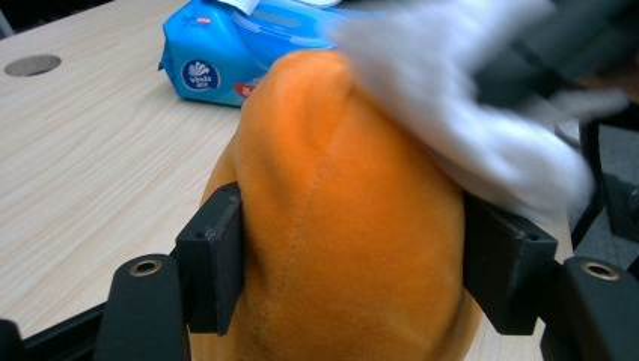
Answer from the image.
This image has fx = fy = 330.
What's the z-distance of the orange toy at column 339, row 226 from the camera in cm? approx. 7.1 centimeters
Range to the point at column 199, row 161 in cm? approx. 25.5 centimeters
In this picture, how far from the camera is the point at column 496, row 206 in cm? approx. 7.6 centimeters
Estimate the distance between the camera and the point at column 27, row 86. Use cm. approx. 31.5 centimeters
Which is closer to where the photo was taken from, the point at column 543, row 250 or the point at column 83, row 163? the point at column 543, row 250
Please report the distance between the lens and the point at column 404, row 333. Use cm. approx. 7.3 centimeters
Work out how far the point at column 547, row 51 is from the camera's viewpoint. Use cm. approx. 6.2 centimeters
